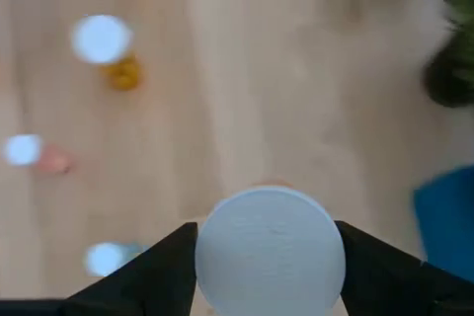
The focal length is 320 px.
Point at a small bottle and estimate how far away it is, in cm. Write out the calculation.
Location: (102, 34)
Edges: (98, 65), (129, 29)
Size in the image = sqrt((129 - 98)**2 + (65 - 29)**2) = 48 px
True size ~ 4.2 cm
Depth = focal length * true size / size in the image = 320 * 4.2 / 48 = 28.0 cm
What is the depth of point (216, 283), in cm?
9.5
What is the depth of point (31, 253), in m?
0.312
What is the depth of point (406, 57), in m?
0.347
